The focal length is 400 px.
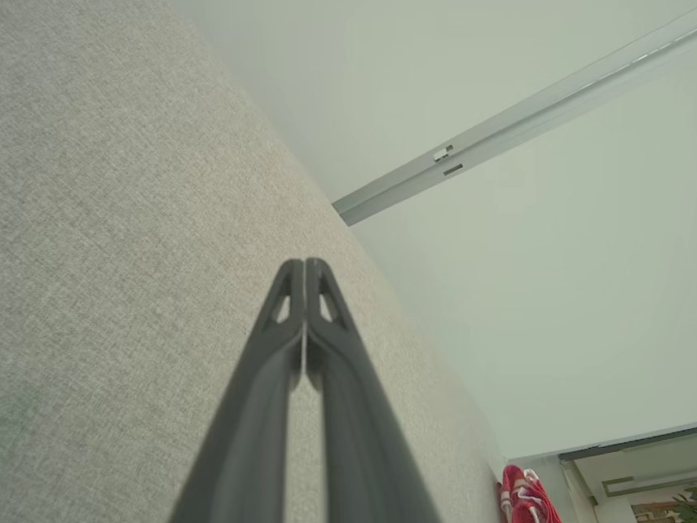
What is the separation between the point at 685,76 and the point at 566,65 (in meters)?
0.147

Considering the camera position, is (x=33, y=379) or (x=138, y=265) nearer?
(x=33, y=379)

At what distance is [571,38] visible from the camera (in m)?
0.548

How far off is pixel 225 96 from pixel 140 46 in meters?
0.086

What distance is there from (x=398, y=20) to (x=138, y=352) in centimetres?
57.9

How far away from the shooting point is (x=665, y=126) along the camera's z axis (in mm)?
606

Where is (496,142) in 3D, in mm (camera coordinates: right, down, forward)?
(240, -195, 680)

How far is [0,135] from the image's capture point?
139 mm

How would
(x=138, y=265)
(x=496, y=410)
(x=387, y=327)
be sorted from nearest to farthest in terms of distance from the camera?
(x=138, y=265)
(x=387, y=327)
(x=496, y=410)

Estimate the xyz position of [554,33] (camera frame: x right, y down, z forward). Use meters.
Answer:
(0.272, -0.303, 0.547)

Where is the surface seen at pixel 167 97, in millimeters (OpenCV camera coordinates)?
(-119, -109, 246)

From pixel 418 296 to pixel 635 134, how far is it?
0.475 m

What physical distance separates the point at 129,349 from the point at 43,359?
0.114ft

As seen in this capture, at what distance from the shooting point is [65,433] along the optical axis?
0.422ft

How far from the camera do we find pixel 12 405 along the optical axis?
0.383 feet

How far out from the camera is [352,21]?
0.574m

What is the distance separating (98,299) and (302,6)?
567 millimetres

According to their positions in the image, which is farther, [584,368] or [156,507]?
[584,368]

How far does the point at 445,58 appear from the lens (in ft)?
1.954

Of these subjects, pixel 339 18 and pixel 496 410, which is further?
pixel 496 410

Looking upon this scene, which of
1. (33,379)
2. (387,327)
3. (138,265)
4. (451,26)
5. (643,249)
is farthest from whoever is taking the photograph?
(643,249)

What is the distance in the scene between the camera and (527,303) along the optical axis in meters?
0.874

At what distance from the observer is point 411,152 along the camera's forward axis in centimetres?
71.9
